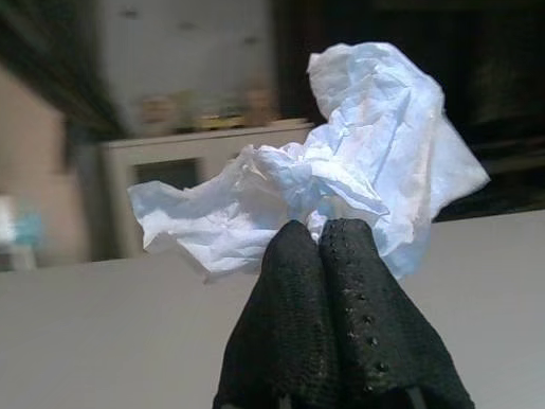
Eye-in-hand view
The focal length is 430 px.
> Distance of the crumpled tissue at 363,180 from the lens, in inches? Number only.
4.5
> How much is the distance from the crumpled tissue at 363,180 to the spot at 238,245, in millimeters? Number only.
37
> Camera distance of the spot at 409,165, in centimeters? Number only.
12.6
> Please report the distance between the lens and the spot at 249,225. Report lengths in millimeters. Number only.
112
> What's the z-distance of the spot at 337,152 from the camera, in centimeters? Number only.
12.4
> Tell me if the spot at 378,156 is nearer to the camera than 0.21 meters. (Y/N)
Y
